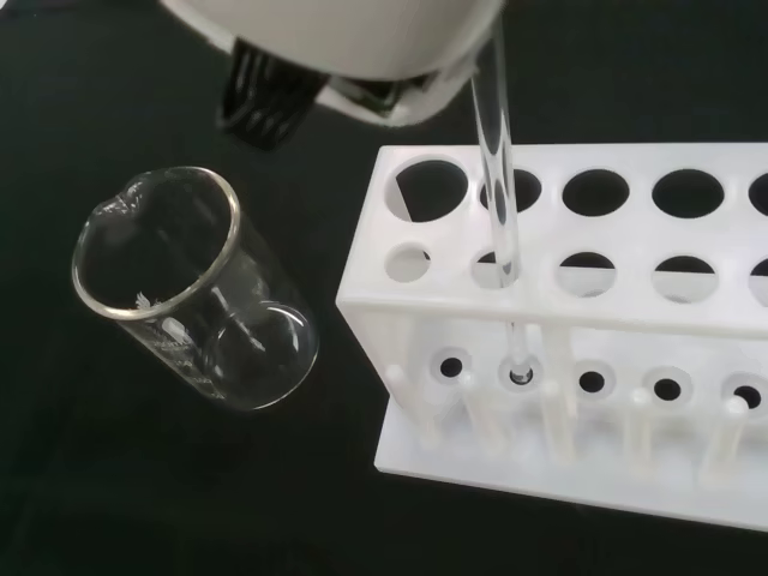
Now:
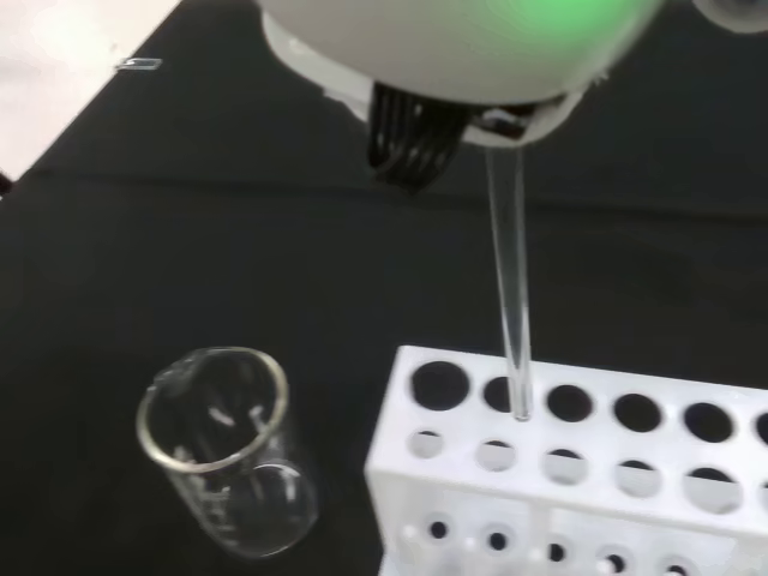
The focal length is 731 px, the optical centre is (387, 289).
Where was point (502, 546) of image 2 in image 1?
[524, 379]
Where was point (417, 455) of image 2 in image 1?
[397, 279]
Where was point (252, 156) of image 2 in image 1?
out of view
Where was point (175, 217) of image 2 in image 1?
[147, 41]
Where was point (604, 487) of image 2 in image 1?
[639, 295]
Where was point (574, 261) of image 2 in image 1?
[619, 28]
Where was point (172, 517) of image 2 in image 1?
[160, 372]
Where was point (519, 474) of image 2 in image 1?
[525, 290]
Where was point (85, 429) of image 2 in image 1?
[65, 285]
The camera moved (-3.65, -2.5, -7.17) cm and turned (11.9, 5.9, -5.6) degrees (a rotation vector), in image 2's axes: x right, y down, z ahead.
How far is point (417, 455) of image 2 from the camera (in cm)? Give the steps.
In image 1: (397, 279)
Lens distortion: small
With the camera's turn undone = (397, 279) rotated by (-11.9, -5.9, 5.6) degrees = (314, 430)
Shift in x = 314 − 417 = -103 px
Pixels from centre = 314 − 387 = -73 px
Depth = (focal length × move right − pixels from centre × move ahead) ÷ shift = (731 × (-3.65) − (-73) × (-7.17)) ÷ (-103) = (-2668.15 − 523.41) ÷ (-103) = -3191.56 ÷ (-103) = 31.0 cm
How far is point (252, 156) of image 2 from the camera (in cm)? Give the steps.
In image 1: out of view, so can't triangulate
Depth by eye ≈ 63.5 cm
